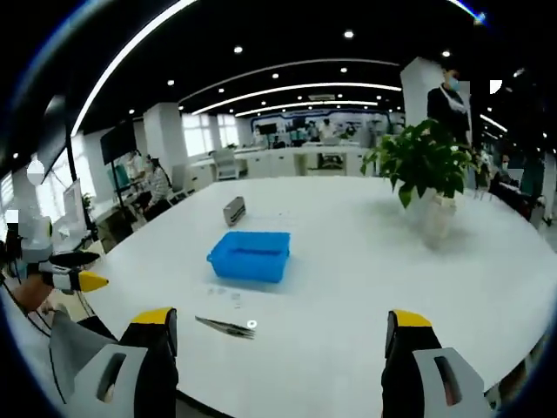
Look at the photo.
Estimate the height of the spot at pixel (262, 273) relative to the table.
17 mm
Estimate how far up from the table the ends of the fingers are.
145 mm
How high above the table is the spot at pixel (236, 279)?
0 mm
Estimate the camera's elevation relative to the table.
261 mm
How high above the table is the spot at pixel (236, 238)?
24 mm
